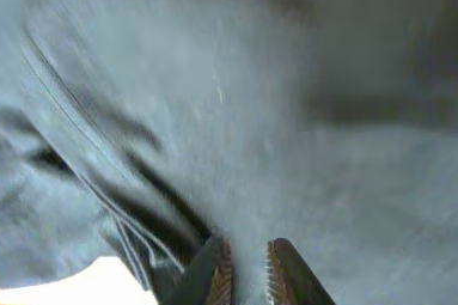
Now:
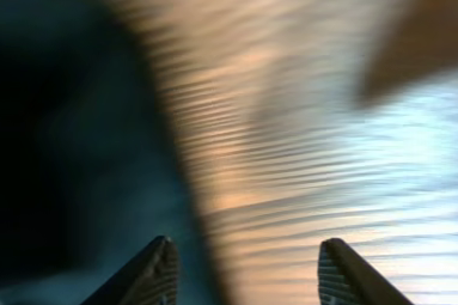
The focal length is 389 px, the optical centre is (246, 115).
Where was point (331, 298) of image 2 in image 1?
on the gripper
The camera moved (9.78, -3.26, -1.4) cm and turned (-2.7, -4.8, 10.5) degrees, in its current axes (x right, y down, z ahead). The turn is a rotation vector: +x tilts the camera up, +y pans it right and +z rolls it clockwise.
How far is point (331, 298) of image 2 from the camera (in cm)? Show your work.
In image 1: it moves with the camera, so can't triangulate
Depth ≈ 8.3 cm
